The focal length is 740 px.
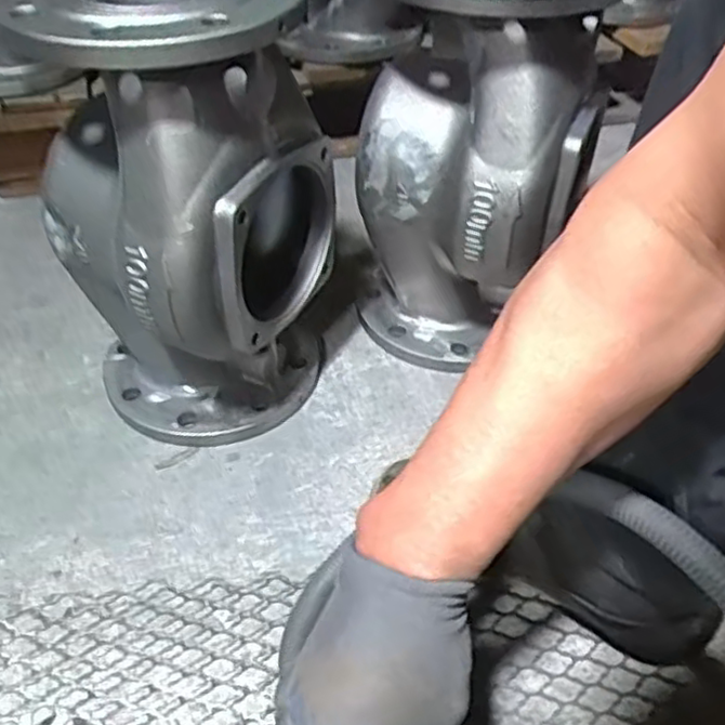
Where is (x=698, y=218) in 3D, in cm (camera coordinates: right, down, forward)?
(13.5, -5.8, 30.4)

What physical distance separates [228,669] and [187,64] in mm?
410

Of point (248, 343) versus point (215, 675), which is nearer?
point (215, 675)

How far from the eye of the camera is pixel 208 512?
63.2cm

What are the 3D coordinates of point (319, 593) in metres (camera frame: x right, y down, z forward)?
(-0.032, 0.171, 0.544)

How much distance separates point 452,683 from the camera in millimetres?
354

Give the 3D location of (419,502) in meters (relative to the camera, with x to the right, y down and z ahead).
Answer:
(0.027, 0.067, 0.353)

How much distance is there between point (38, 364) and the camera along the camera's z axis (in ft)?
2.50

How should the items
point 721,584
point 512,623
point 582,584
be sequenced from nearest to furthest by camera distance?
1. point 721,584
2. point 582,584
3. point 512,623

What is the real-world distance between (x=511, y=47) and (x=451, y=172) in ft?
0.37

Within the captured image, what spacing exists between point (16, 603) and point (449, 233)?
48.3cm

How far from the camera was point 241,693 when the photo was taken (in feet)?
1.69

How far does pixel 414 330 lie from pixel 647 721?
1.377ft

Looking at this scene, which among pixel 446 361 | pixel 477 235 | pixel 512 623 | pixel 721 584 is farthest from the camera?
pixel 446 361

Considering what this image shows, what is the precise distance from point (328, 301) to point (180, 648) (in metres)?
0.40

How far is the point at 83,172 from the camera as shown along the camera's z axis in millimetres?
563

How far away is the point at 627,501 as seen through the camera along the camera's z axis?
0.44 m

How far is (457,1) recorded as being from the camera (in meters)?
0.53

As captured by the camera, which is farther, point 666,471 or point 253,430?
point 253,430

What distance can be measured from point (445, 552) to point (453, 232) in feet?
1.35

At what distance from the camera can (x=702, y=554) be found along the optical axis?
0.42 metres

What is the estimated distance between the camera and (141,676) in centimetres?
51.8

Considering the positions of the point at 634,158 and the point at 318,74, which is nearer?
the point at 634,158
